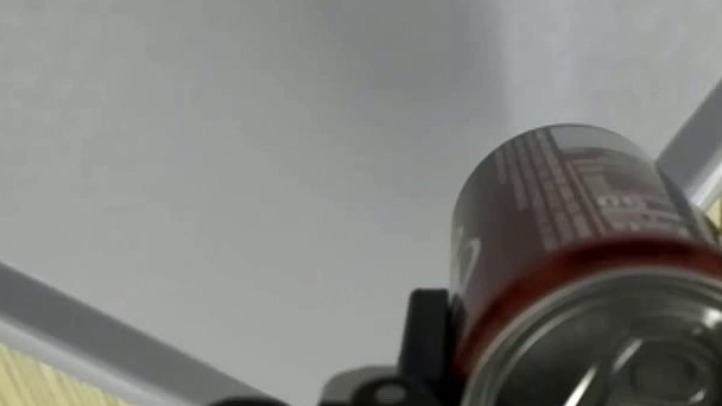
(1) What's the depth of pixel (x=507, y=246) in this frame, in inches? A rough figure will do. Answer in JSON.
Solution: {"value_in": 6}
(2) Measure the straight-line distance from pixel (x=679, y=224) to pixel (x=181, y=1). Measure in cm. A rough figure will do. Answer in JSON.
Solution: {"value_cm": 19}
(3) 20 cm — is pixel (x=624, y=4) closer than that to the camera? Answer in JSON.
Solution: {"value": false}
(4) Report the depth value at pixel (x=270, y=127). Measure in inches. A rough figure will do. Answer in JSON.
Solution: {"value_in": 12}
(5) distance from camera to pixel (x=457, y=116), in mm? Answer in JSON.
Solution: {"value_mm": 296}
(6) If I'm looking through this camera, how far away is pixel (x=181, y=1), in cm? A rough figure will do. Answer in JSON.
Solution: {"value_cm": 29}
